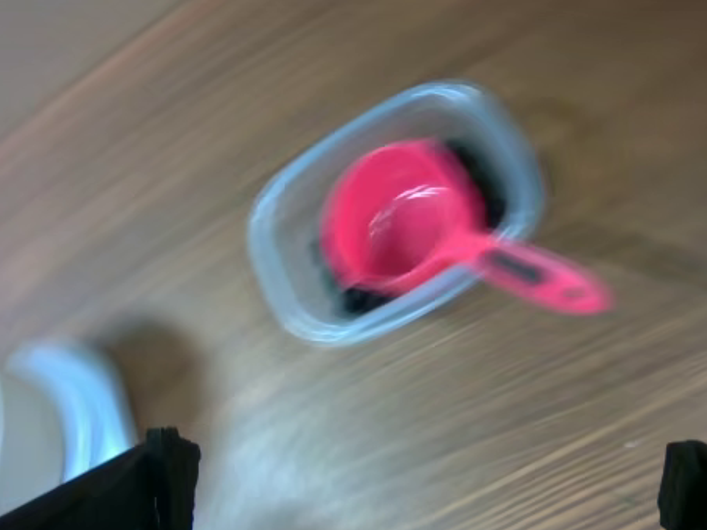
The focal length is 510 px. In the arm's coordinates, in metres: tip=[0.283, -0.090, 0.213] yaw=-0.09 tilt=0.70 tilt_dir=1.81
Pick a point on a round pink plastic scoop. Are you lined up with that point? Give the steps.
Round pink plastic scoop: pixel (405, 230)
Where the gripper would land, going straight down: (529, 418)
Offset right in the picture ≈ -0.073 m
Offset up in the picture ≈ 0.118 m
Picture right, in the arm's axes = (cos(yaw), sin(yaw)) = (cos(-0.09), sin(-0.09)) = (0.996, -0.090)
Picture up, in the arm's axes = (-sin(yaw), cos(yaw)) = (0.090, 0.996)
Move = offset right × picture right + offset up × picture up = -0.073 × (0.996, -0.090) + 0.118 × (0.090, 0.996) = (-0.062, 0.124) m
Goal = tip + move = (0.283, -0.090) + (-0.062, 0.124) = (0.221, 0.034) m
Distance to move = √((-0.062)² + 0.124²) = 0.139 m
Lined up (within 0.02 m)? 0.139 ≥ 0.02, so no
